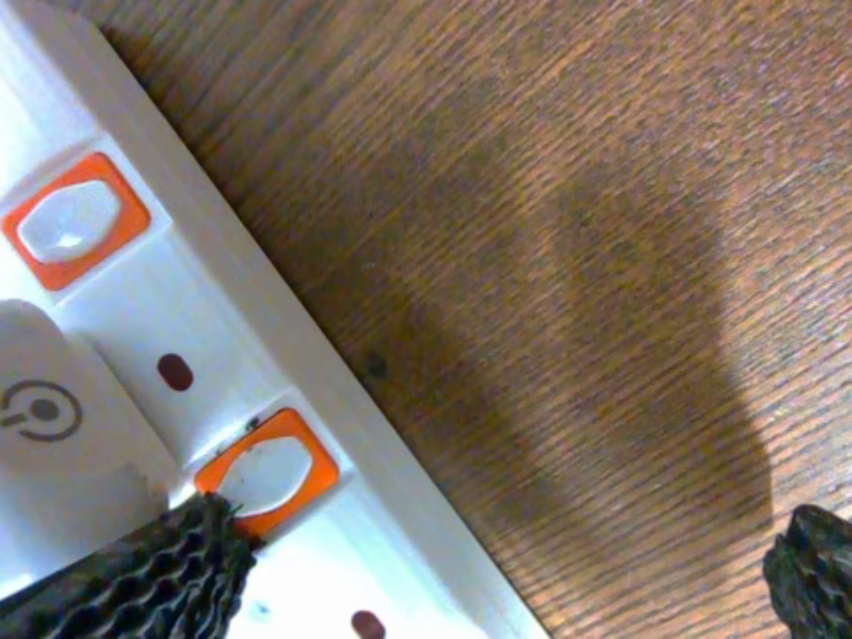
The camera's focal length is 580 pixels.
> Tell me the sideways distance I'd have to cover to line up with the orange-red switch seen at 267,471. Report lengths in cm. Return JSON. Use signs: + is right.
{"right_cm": -4.2}
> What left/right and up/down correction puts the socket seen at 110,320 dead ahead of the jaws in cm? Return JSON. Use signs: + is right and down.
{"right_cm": -6.8, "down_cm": -3.0}
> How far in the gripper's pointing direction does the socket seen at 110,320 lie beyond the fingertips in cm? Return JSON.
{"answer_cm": 1.6}
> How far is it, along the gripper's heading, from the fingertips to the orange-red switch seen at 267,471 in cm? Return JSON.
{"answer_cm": 0.7}
